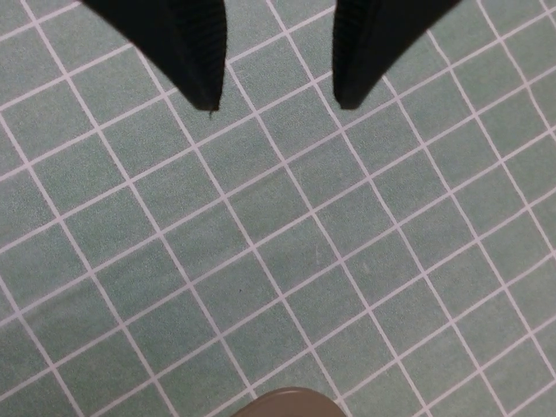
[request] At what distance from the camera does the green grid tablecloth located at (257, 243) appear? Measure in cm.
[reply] 35.3
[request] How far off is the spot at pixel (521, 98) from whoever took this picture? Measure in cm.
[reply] 38.9
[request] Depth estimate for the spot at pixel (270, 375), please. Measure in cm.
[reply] 34.9
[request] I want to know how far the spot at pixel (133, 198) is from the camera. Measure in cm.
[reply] 34.2
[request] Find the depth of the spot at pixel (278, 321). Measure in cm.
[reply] 35.2
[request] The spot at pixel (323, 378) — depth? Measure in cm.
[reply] 35.4
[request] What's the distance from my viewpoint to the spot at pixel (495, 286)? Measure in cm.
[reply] 37.7
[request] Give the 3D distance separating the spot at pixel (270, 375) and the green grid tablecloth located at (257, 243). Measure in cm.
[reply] 8.7
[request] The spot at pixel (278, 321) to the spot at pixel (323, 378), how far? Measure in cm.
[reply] 4.9
